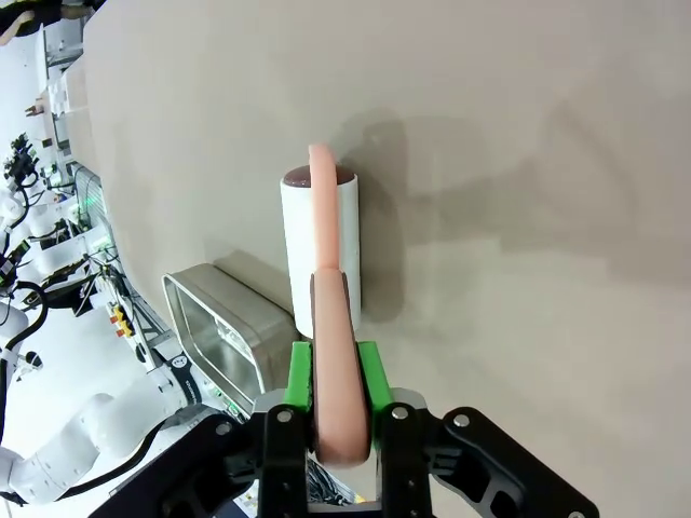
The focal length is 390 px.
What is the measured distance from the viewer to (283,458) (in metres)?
0.090

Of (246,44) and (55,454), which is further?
(55,454)

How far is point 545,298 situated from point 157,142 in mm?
450

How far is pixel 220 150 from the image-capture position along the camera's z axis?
33.1 centimetres

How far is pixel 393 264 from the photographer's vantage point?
0.785 ft

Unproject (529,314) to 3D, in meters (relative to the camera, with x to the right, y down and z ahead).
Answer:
(0.094, 0.025, 0.186)

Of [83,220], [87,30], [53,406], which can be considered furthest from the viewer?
[53,406]

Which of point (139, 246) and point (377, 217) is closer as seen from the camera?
point (377, 217)

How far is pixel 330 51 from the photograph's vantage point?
0.208 m

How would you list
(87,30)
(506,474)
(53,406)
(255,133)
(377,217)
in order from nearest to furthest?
(506,474), (377,217), (255,133), (87,30), (53,406)

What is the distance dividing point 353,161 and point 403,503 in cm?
19.3

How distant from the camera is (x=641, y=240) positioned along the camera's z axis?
0.435ft

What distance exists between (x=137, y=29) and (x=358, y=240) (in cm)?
40.5

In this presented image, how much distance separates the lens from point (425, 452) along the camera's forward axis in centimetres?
9.1

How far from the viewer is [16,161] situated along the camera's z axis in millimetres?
1310

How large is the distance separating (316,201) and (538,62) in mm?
118

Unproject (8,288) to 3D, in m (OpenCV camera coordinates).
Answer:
(-0.769, 0.053, 0.651)

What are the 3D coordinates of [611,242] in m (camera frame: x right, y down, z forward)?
(0.115, -0.010, 0.144)

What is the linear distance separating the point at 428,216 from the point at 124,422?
792 mm

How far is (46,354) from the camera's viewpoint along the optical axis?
2.848 metres

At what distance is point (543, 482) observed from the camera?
0.249ft

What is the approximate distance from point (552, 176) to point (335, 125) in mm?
132
